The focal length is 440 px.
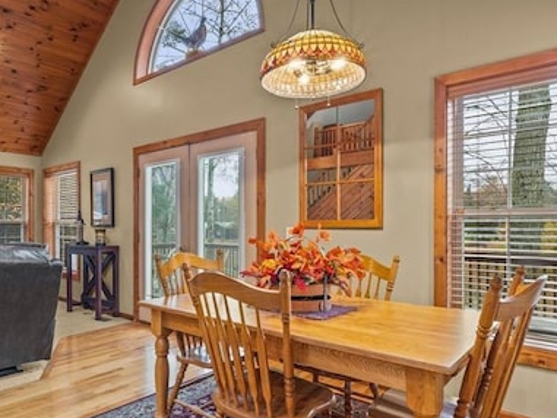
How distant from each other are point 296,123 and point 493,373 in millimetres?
2416

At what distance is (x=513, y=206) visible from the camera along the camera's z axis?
268cm

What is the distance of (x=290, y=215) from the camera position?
3.51 m

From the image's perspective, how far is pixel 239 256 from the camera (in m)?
3.90

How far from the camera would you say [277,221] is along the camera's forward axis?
3.58 m

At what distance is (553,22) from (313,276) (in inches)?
76.1

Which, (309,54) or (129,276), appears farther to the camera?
(129,276)

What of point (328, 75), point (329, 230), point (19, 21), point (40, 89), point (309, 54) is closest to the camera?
point (309, 54)

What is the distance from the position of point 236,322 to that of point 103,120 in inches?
171

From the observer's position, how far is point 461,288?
2809mm

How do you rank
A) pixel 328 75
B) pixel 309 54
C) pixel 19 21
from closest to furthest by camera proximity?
pixel 309 54 < pixel 328 75 < pixel 19 21

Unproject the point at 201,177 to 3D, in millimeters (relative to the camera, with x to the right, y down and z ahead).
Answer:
(-765, -300, 4213)

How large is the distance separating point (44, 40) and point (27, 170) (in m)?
2.17

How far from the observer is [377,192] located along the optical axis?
3.08m

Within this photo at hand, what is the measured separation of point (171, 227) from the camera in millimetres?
4530

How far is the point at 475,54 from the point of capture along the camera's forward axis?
2.77 metres

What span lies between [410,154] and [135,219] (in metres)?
3.17

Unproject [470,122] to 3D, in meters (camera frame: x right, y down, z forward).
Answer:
(1.14, -0.52, 2.81)

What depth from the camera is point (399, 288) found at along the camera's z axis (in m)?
3.01

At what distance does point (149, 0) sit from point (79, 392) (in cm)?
405

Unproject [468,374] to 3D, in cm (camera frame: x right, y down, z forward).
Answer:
(58, 52, 141)

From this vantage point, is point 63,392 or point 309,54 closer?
point 309,54

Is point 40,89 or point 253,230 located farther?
point 40,89
